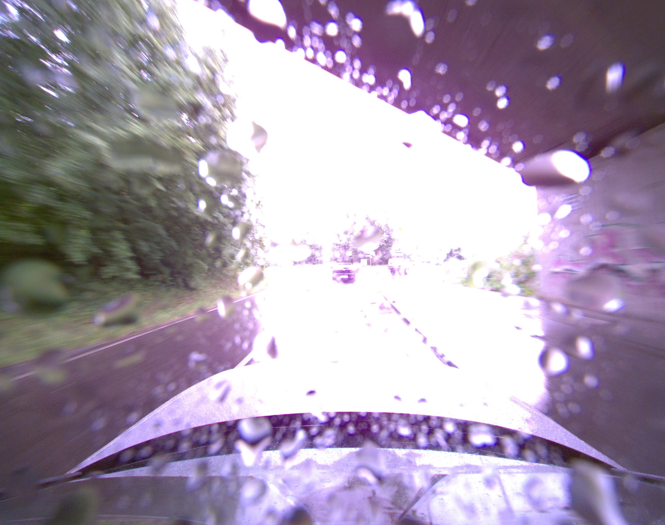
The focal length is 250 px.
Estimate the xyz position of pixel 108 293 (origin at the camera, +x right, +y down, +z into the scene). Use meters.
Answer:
(-7.65, 1.06, 8.33)

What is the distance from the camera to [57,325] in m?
6.21

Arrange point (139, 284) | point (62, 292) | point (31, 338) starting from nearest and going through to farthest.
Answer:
point (31, 338) → point (62, 292) → point (139, 284)

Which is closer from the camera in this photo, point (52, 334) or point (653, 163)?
point (653, 163)

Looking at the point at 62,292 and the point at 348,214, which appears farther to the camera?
the point at 348,214

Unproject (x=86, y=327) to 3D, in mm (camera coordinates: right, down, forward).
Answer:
(-6661, 1752, 6603)

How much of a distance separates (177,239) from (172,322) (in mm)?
5519

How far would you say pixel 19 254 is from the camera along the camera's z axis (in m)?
7.90

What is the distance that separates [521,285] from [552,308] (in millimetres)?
3918

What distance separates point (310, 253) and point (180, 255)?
54890 millimetres

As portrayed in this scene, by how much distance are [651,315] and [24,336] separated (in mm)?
13353

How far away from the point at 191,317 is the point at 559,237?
1119 centimetres

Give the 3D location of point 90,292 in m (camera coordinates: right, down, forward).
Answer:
(-7.66, 0.98, 7.74)

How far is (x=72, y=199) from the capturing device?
6.73 meters

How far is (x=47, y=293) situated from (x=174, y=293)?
13.6 ft

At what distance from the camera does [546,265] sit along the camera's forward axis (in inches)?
305

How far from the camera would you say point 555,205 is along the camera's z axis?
727 centimetres

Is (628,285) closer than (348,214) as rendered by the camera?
Yes

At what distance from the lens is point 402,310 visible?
24.5ft

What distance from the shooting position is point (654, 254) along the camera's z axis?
5.05m

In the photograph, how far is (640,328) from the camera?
4.55 m

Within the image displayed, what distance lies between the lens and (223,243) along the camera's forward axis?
10.7 metres

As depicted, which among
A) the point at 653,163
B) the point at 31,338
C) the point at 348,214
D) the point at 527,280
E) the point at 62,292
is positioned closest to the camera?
the point at 653,163
